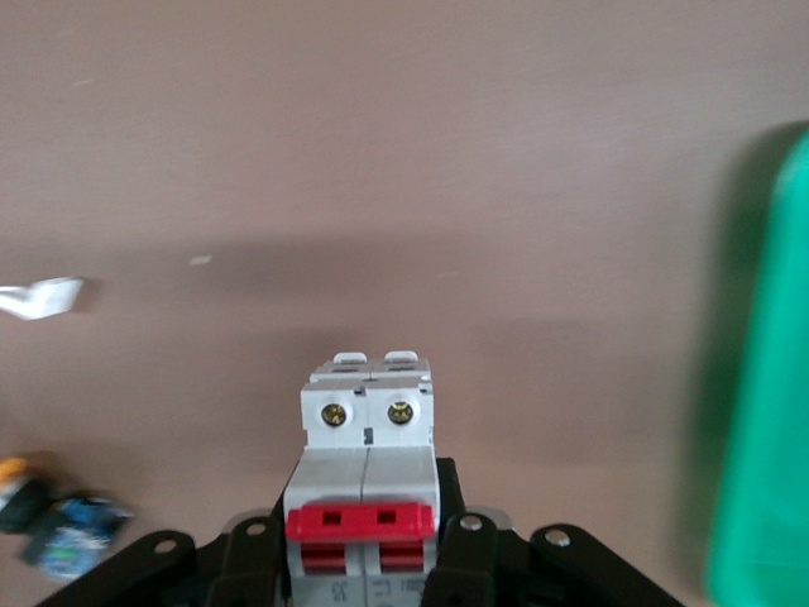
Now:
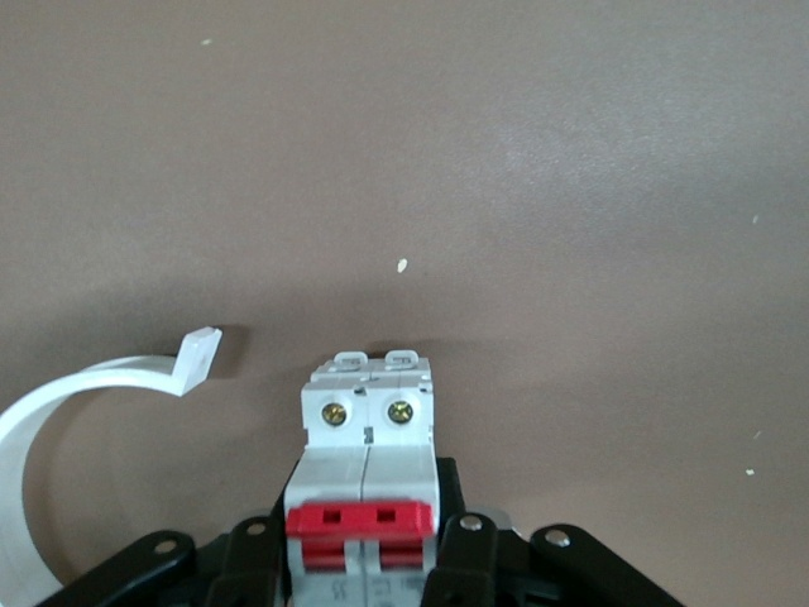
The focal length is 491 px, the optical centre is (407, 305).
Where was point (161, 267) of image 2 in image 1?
[40, 226]
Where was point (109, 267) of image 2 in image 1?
[6, 219]
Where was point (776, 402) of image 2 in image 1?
[449, 399]
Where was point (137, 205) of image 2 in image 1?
[27, 181]
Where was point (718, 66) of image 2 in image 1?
[433, 155]
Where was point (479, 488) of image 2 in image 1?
[238, 416]
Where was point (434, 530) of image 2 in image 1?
moved
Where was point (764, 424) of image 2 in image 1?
[439, 412]
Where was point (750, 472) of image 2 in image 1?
hidden
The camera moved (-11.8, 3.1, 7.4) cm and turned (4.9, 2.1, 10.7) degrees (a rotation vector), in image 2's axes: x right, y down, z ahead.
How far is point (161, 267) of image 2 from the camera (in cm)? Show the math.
Match in image 1: (40, 226)
Lens distortion: small
Corrected for the turn = (40, 226) rotated by (-4.9, -2.1, -10.7) degrees = (8, 339)
Parallax in x = 8 - 161 = -153 px
Pixels from centre = 8 - 407 = -399 px
Depth = (focal length × move right - pixels from centre × move ahead) / parallax = (491 × (-11.8) - (-399) × 7.4) / (-153) = (-5793.8 - (-2952.6)) / (-153) = -2841.2 / (-153) = 18.6 cm
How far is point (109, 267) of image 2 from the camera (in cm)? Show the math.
Match in image 1: (6, 219)
Lens distortion: small
Corrected for the turn = (6, 219) rotated by (-4.9, -2.1, -10.7) degrees = (-28, 339)
Parallax in x = -28 - 109 = -137 px
Pixels from centre = -28 - 407 = -435 px
Depth = (focal length × move right - pixels from centre × move ahead) / parallax = (491 × (-11.8) - (-435) × 7.4) / (-137) = (-5793.8 - (-3219)) / (-137) = -2574.8 / (-137) = 18.8 cm
